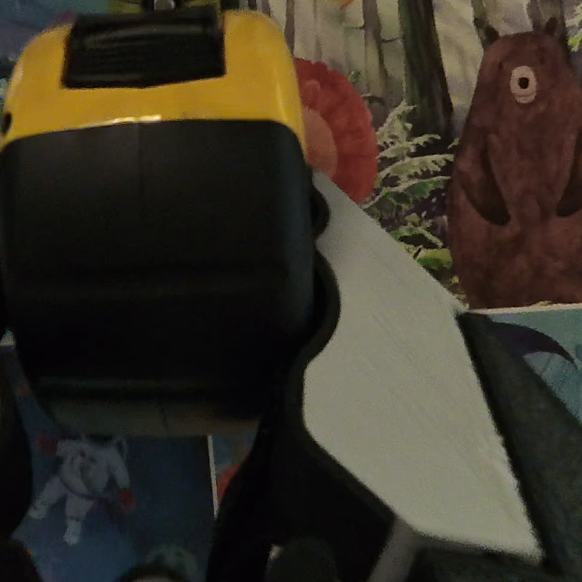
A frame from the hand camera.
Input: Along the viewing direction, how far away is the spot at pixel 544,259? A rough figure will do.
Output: That's 0.16 m.
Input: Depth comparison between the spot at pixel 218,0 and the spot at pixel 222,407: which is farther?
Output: It's the spot at pixel 218,0.
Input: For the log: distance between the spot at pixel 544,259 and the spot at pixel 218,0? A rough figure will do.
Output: Around 0.11 m.
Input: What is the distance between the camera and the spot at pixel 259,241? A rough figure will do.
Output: The spot at pixel 259,241 sits about 0.08 m away.
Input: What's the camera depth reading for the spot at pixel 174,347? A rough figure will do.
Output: Its depth is about 0.09 m.
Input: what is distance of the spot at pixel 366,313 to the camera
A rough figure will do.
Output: Estimated at 0.10 m.
